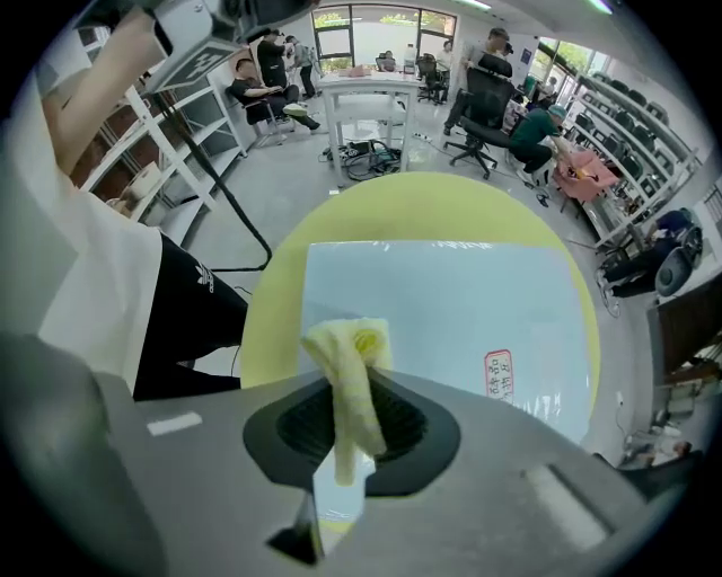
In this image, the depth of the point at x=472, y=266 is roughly 0.14 meters.
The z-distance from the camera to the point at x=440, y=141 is 1.69 meters.
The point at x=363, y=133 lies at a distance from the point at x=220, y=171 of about 1.81 meters.
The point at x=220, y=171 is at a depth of 1.36 meters.
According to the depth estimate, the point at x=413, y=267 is 0.14 meters from the camera.
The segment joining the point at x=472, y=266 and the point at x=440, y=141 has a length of 2.59 meters.
